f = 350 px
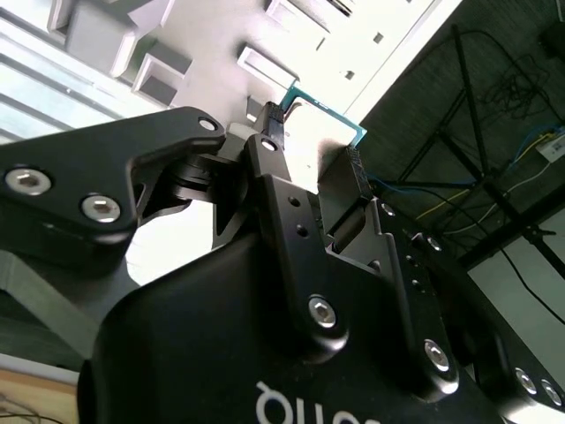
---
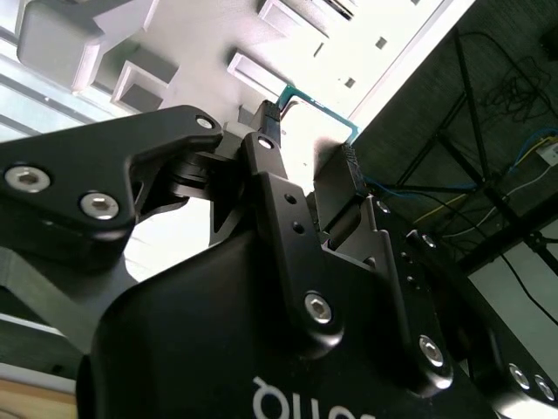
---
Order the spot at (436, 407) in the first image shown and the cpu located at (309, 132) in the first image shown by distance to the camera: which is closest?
The spot at (436, 407) in the first image shown.

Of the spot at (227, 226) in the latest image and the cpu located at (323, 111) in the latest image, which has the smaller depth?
The spot at (227, 226) in the latest image.

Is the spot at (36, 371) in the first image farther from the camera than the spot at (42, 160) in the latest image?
Yep.

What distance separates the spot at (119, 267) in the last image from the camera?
73 millimeters.

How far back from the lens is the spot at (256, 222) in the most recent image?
89 millimeters.

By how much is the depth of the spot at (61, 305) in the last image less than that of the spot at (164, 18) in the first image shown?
227 millimeters.

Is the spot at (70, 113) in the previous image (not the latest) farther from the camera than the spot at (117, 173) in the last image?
Yep.

